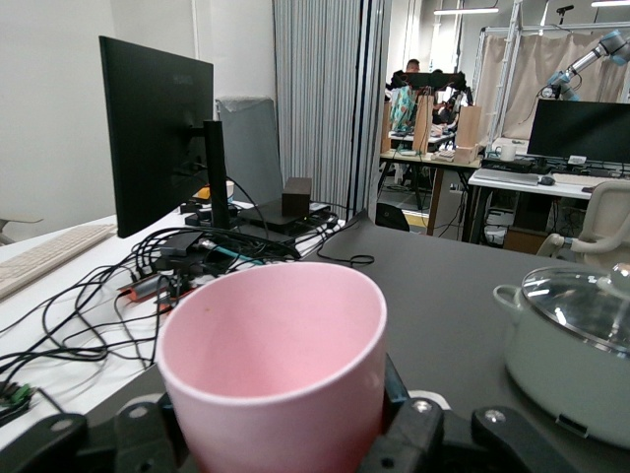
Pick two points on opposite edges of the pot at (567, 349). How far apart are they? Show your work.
Physical size ≈ 22.0 cm
Edge pixels: (561, 268), (561, 424)
Size in pixels = 424 - 268 = 156 px
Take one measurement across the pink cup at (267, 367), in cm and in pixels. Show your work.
Physical size ≈ 6.0 cm
Edge pixels: (158, 367), (383, 367)
Size in pixels = 383 - 158 = 225 px
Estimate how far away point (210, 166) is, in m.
0.88
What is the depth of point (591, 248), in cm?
157.5
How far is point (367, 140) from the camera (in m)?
1.16
